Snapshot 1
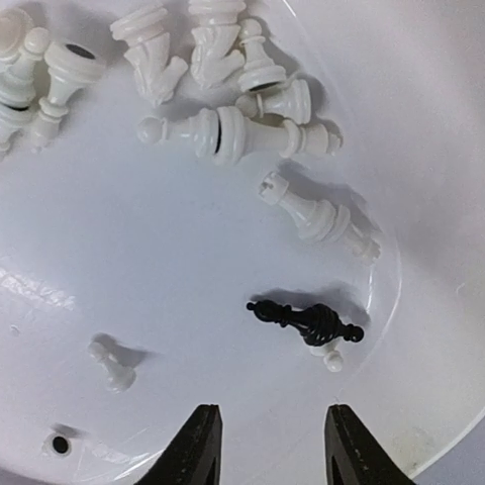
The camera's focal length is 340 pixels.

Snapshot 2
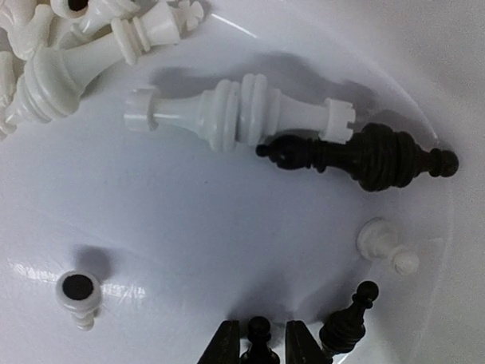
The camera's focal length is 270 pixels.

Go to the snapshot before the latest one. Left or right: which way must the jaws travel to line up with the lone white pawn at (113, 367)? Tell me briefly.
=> My answer: left.
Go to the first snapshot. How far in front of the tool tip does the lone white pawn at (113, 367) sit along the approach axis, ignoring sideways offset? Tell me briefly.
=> 1.7 inches in the pointing direction.
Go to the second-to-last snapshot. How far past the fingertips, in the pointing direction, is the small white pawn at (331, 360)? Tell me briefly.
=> About 2.7 inches along the axis.
